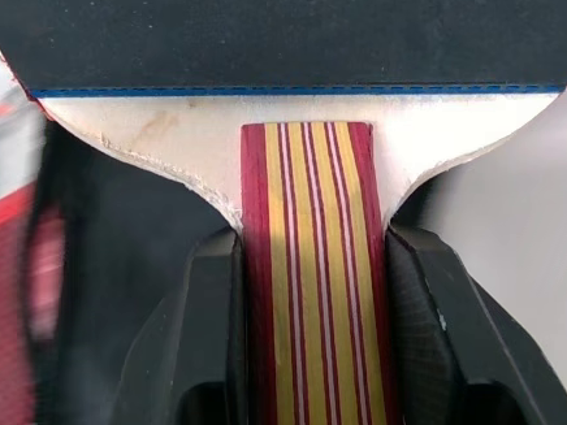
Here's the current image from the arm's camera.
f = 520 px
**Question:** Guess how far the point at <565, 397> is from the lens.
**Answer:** 6.3 centimeters.

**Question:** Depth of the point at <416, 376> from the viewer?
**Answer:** 7.1 centimeters.

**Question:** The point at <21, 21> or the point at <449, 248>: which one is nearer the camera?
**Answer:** The point at <449, 248>.

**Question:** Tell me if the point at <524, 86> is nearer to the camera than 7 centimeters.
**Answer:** Nope.

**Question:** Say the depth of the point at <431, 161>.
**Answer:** 10.1 centimeters.

